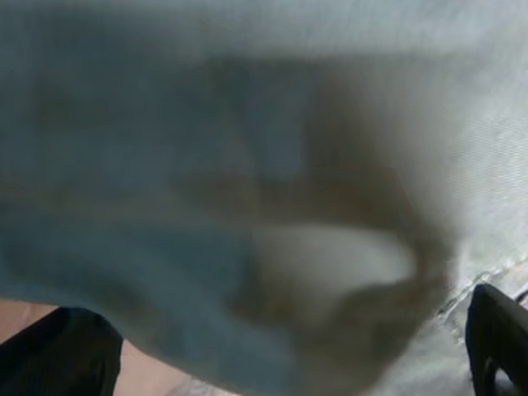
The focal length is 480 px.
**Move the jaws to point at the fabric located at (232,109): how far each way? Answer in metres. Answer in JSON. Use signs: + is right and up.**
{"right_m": -0.010, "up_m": 0.044}

